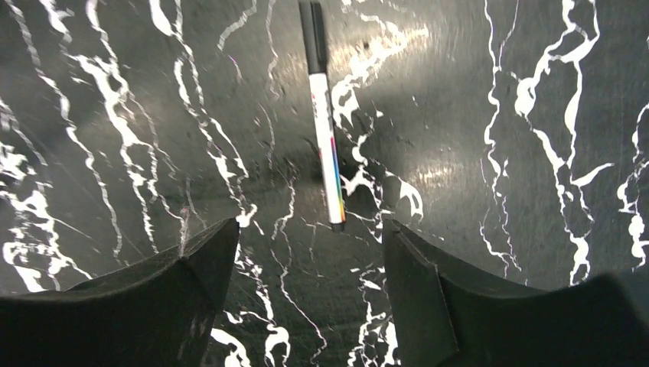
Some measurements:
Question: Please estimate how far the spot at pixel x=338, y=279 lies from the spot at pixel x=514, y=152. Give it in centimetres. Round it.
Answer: 14

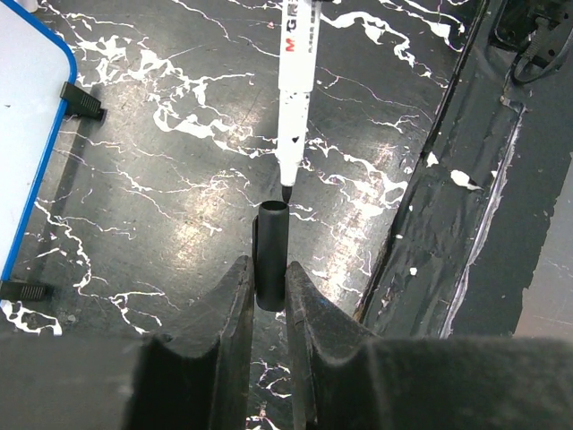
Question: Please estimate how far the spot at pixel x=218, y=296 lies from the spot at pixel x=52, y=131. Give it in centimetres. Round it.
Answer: 25

